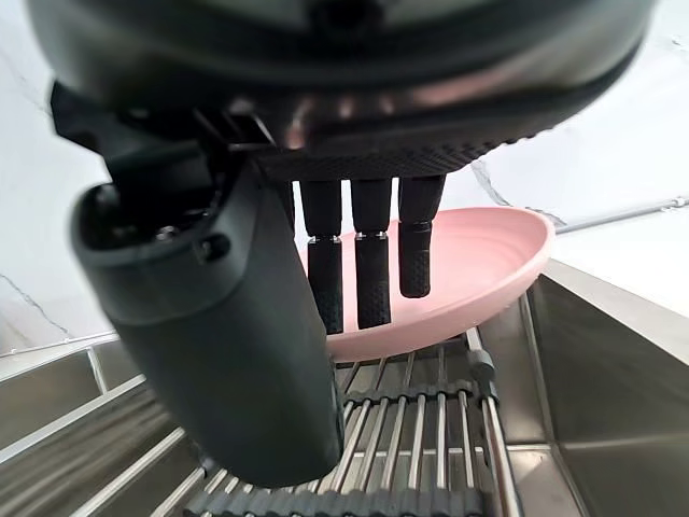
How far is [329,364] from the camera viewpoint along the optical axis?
7.8 centimetres

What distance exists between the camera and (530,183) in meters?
0.44

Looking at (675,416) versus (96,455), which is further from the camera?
(96,455)

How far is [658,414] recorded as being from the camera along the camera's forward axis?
0.13 meters

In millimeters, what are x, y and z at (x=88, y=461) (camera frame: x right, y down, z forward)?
(-176, 133, 216)

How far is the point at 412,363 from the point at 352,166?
25.9 cm

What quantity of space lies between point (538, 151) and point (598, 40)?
1.493ft

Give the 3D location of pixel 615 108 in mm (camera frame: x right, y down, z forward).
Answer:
(331, -195, 399)

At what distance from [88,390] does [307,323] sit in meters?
0.69

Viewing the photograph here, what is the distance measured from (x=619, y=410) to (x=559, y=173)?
1.173 ft

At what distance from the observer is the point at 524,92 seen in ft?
0.17

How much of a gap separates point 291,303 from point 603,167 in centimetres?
50.4

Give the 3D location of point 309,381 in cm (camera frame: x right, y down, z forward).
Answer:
(-0.8, 2.3, 6.4)

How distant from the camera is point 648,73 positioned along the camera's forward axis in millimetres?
384

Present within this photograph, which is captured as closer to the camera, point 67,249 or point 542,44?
point 542,44

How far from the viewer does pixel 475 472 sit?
14.4 cm

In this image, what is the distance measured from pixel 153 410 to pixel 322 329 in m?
0.27

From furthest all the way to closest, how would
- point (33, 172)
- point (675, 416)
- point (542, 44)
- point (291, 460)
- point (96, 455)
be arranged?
point (33, 172), point (96, 455), point (675, 416), point (291, 460), point (542, 44)

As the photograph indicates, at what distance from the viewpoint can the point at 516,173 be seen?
17.37 inches

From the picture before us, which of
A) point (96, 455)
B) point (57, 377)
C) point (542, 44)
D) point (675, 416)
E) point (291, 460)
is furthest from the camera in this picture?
point (57, 377)

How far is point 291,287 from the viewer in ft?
0.20

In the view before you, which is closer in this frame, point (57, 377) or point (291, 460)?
point (291, 460)

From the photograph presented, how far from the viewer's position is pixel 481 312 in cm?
11.0
